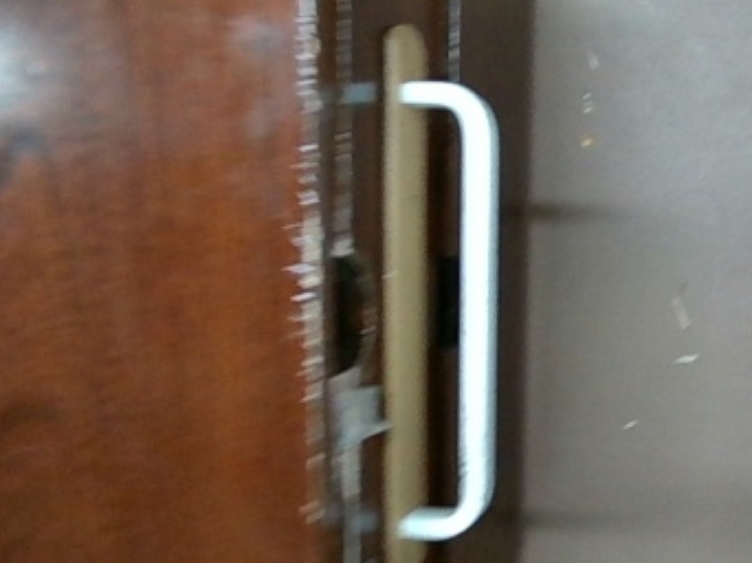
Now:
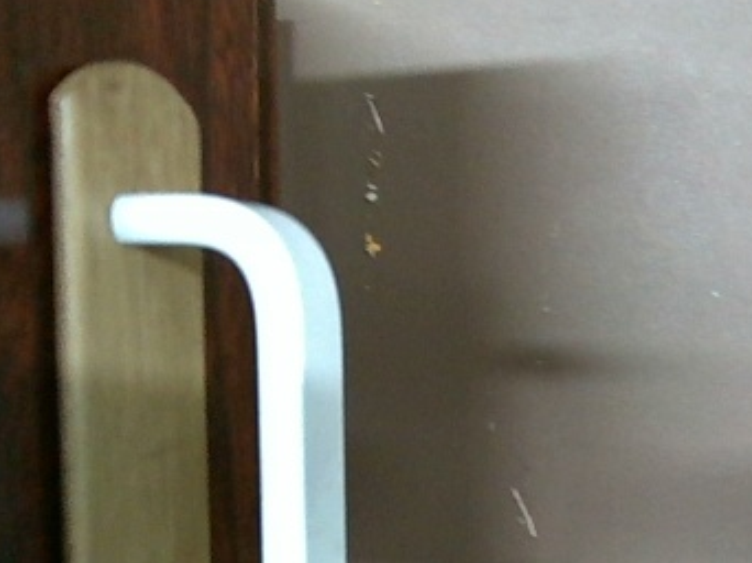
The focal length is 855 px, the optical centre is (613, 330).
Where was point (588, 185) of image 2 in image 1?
[731, 108]
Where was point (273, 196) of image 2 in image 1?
[524, 107]
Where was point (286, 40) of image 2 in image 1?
[537, 5]
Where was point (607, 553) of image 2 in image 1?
[732, 336]
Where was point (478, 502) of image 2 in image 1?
[649, 305]
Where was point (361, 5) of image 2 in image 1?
out of view
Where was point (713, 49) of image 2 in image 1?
out of view
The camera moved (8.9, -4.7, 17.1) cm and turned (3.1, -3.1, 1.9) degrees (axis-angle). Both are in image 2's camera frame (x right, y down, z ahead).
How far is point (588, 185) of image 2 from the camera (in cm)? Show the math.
Same point in image 1: (731, 108)
Lens distortion: small
Without the rotation = (731, 108) rotated by (-3.1, 3.1, -1.9) degrees = (770, 151)
Parallax in x = 770 - 588 = 182 px
Pixels from centre = 770 - 613 = 157 px
Depth = (focal length × move right - pixels from centre × move ahead) / parallax = (855 × 8.9 - 157 × 17.1) / 182 = (7609.5 - 2684.7) / 182 = 4924.8 / 182 = 27.1 cm
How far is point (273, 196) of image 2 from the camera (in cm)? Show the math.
Same point in image 1: (524, 107)
Lens distortion: small
Without the rotation = (524, 107) rotated by (-3.1, 3.1, -1.9) degrees = (565, 159)
Parallax in x = 565 - 273 = 292 px
Pixels from centre = 565 - 613 = -48 px
Depth = (focal length × move right - pixels from centre × move ahead) / parallax = (855 × 8.9 - (-48) × 17.1) / 292 = (7609.5 - (-820.8)) / 292 = 8430.3 / 292 = 28.9 cm
